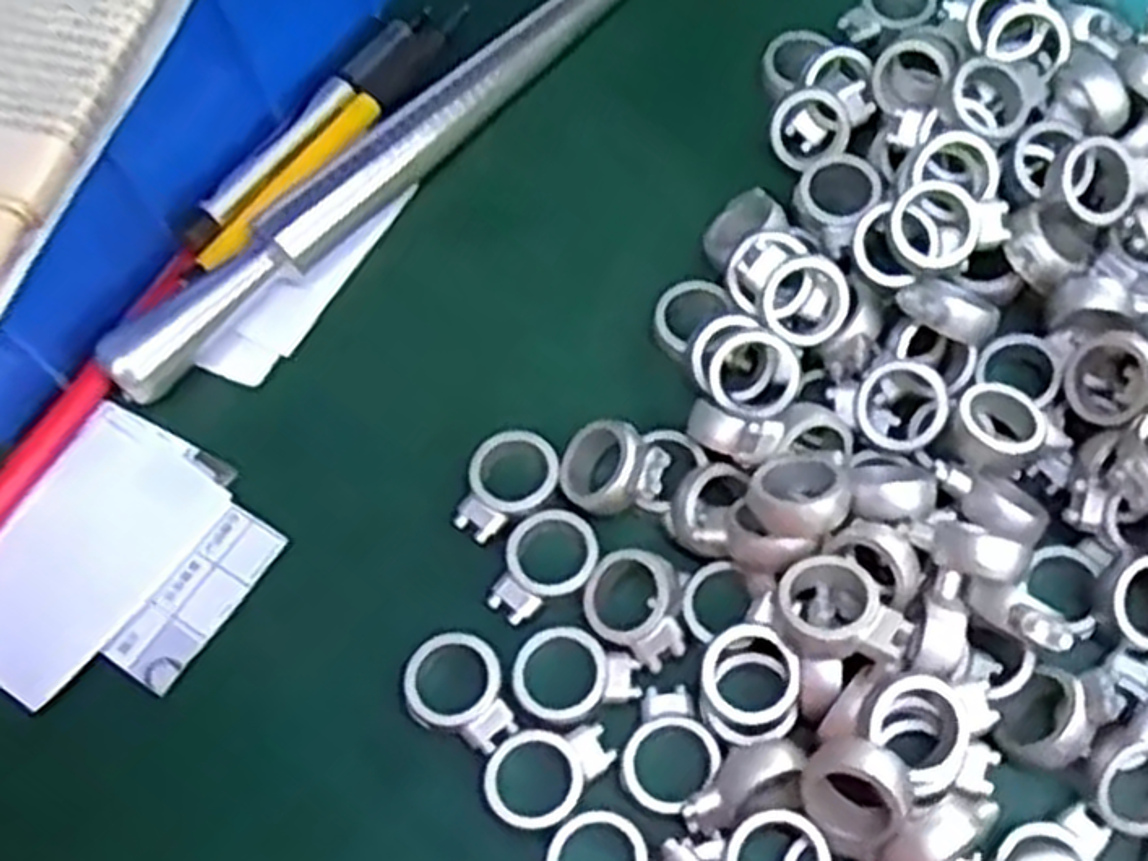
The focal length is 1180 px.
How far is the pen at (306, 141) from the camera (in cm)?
38.8
